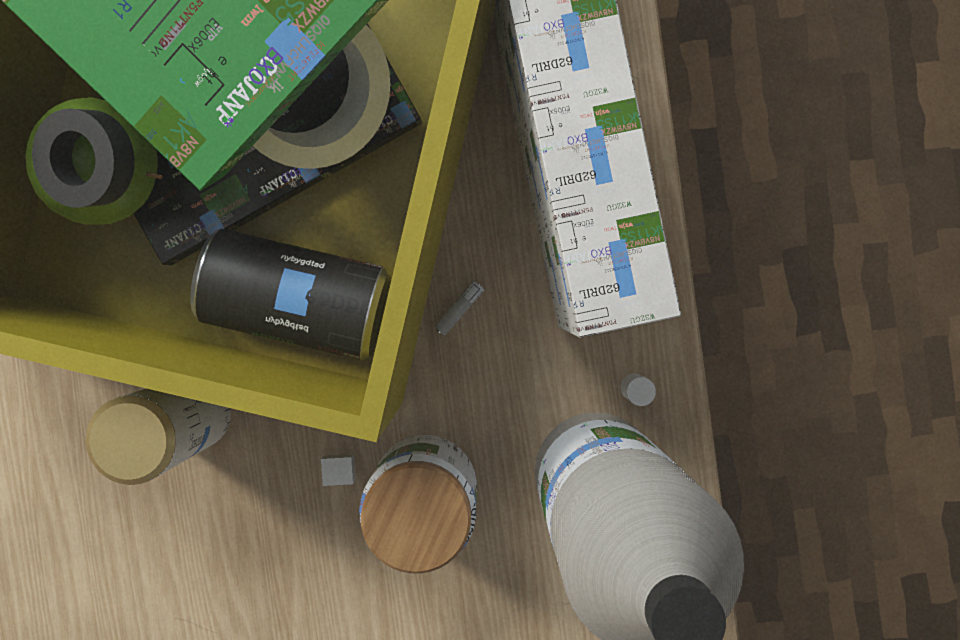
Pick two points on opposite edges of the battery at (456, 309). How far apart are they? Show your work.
Physical span: about 4.4 cm
Opposite edges: (438, 332), (478, 285)
Apparent span = sqrt((478 - 438)^2 + (332 - 285)^2) = 62 px
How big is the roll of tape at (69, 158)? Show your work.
Physical span: about 6.1 cm
Opposite edges: (32, 158), (134, 158)
Apparent span = 134 - 32 = 102 px
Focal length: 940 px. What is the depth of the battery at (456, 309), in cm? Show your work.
Depth = focal length * physical span / apparent span = 940 * 4.4 / 62 = 66.7 cm
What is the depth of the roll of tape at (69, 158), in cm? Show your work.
Depth = focal length * physical span / apparent span = 940 * 6.1 / 102 = 56.2 cm
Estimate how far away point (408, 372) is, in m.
0.67
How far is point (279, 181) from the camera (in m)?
0.66
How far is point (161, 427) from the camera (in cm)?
55.3
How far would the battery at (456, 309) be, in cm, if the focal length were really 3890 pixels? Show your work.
Depth = focal length * physical span / apparent span = 3890 * 4.4 / 62 = 276.1 cm
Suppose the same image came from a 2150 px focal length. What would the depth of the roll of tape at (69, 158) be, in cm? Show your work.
Depth = focal length * physical span / apparent span = 2150 * 6.1 / 102 = 128.6 cm
